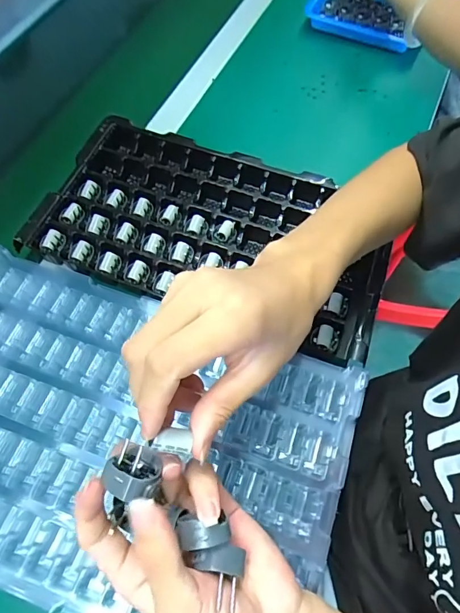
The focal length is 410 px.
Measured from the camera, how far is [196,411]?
0.210 meters

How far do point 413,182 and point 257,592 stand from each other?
30.4cm

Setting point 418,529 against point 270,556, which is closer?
point 270,556

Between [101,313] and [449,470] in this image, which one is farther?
[101,313]

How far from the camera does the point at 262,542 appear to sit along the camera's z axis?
0.231 meters

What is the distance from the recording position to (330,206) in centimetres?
31.2

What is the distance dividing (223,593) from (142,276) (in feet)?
0.925

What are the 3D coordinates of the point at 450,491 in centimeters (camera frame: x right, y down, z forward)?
(13.6, 11.5, 25.2)

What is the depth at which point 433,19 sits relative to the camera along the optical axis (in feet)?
1.497

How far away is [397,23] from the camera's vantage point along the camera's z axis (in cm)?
58.9

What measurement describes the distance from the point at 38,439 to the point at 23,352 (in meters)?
0.082

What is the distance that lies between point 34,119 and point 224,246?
77.92 inches

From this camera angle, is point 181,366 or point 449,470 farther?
point 449,470

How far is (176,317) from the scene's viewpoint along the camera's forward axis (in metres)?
0.197

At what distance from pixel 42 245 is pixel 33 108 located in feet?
6.141

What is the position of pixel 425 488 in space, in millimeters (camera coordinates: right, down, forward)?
(137, 127, 284)

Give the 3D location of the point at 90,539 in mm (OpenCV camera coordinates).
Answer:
(-72, 121, 211)

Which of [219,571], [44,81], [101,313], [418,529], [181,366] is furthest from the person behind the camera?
[44,81]

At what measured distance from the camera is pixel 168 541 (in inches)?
7.36

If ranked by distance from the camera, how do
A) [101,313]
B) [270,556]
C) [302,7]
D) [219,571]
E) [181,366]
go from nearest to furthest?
[181,366], [219,571], [270,556], [101,313], [302,7]

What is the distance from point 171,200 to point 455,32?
14.52 inches

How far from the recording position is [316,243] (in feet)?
0.900

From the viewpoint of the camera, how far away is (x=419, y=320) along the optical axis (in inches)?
41.09
